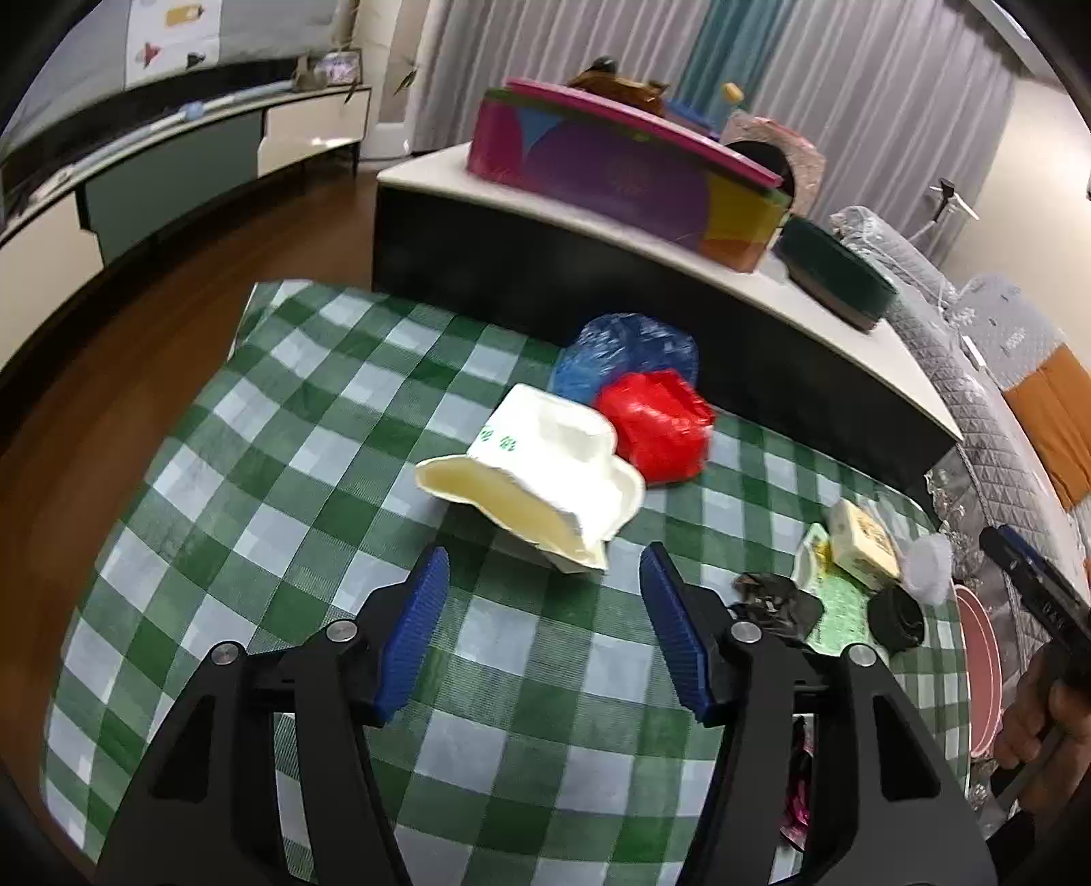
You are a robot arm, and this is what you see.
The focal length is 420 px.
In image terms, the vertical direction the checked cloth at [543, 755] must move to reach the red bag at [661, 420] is up.
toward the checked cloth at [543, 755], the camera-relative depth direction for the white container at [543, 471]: closer
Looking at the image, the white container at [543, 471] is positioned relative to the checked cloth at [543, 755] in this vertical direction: up.
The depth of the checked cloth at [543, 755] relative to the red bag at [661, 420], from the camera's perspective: closer.
